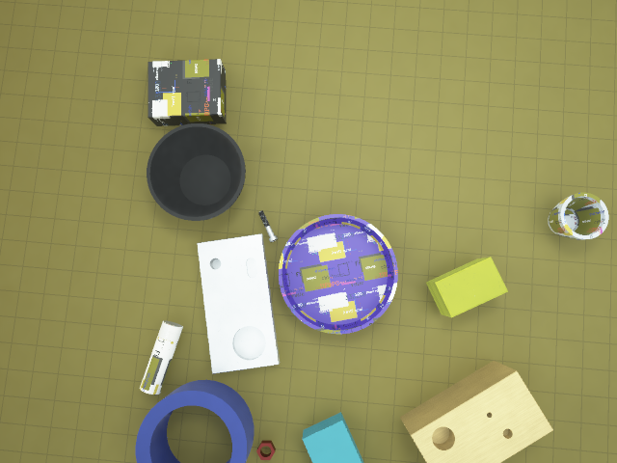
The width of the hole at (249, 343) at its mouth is 0.03 metres.
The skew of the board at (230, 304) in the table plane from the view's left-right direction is 82 degrees.
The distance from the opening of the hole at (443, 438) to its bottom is 0.02 metres.
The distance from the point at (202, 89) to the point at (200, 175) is 0.09 metres.
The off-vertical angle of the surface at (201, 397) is 89 degrees.
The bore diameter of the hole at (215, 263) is 0.01 metres.
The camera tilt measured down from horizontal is 84 degrees.
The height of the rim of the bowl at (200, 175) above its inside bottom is 0.04 metres.
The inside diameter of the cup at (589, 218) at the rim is 0.04 metres.
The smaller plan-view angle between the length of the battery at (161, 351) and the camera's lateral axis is 72 degrees.
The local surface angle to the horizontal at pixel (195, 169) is 0 degrees.
